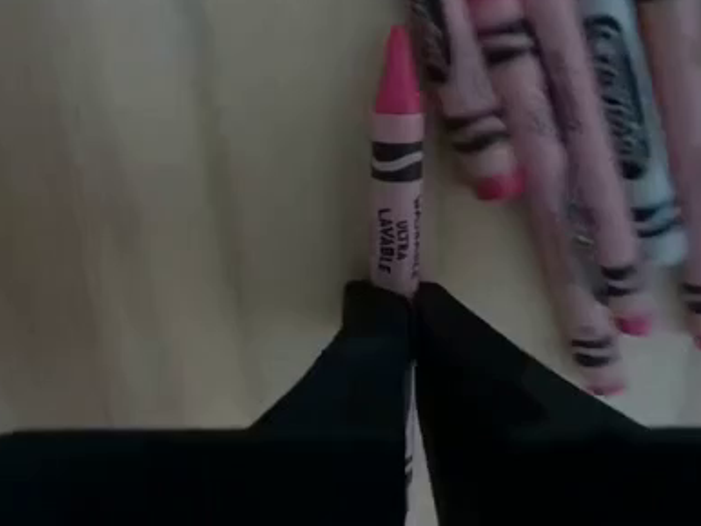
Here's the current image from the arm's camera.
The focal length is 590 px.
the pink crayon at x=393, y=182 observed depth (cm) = 8.9
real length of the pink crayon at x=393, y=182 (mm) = 41
